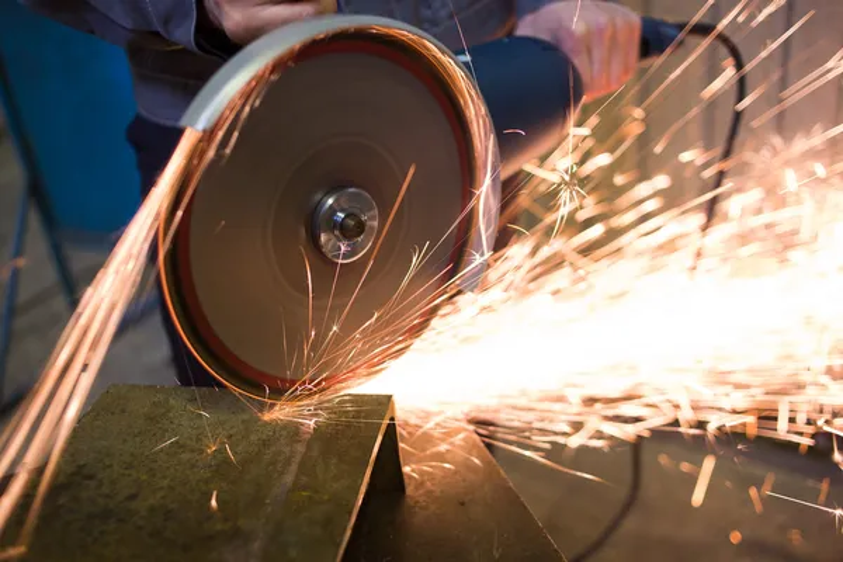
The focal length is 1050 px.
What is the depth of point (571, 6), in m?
0.952
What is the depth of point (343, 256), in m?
0.770
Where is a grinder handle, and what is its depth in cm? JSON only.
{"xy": [538, 90], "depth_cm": 88.1}
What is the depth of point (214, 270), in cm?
71.8
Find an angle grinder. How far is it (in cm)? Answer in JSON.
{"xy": [349, 191], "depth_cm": 76.4}
